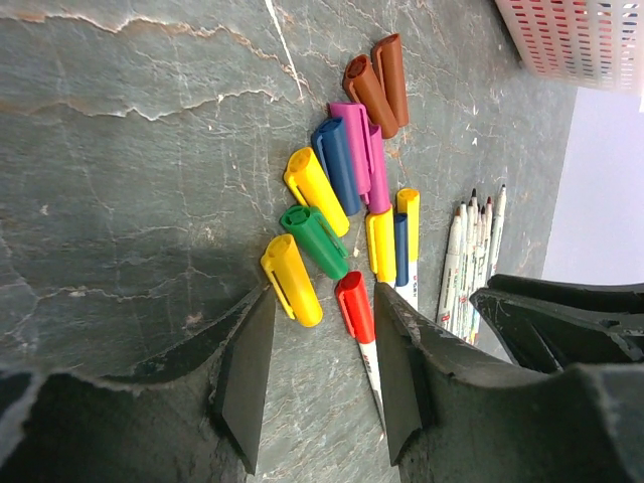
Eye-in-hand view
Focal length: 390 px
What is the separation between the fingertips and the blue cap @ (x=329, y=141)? 2 inches in a straight line.
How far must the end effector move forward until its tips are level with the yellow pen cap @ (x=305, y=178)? I'd say 1 inch.
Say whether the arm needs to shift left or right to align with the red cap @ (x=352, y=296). Right.
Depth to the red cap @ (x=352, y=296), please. The depth is 7 inches.
